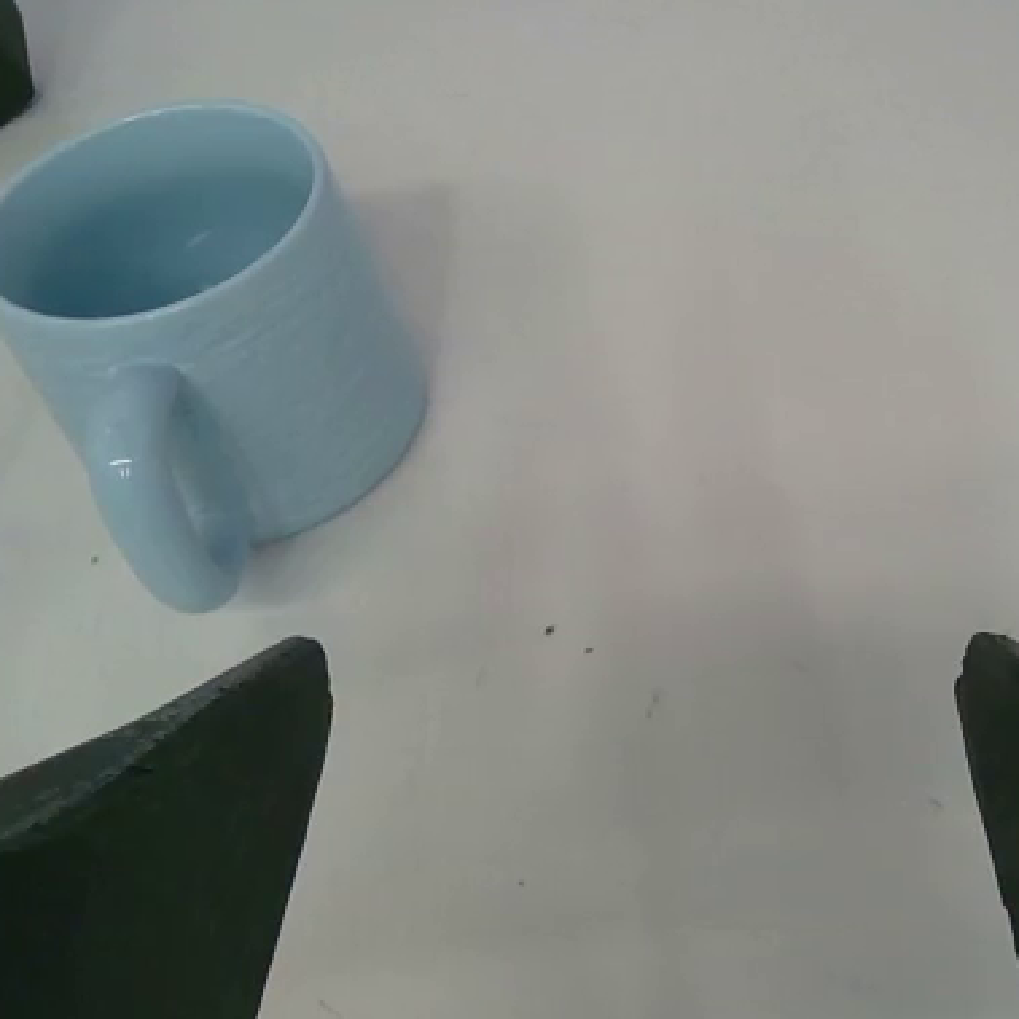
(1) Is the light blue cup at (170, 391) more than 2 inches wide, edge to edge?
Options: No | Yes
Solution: Yes
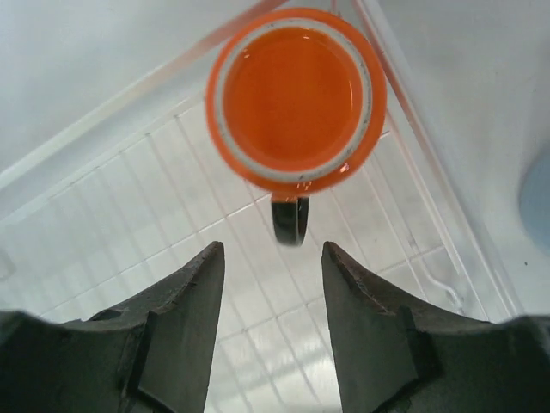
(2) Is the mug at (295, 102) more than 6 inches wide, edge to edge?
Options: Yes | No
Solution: No
